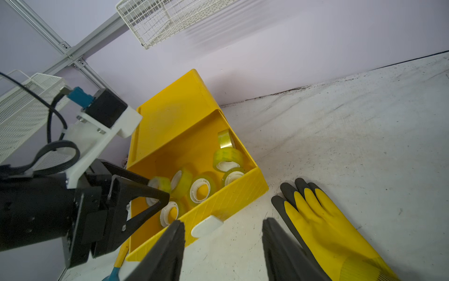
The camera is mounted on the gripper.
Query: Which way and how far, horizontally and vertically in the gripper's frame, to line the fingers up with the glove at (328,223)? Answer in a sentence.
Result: The gripper should go 7.1 inches to the right and 6.1 inches down.
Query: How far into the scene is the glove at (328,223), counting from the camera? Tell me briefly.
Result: Close to 10.6 inches.
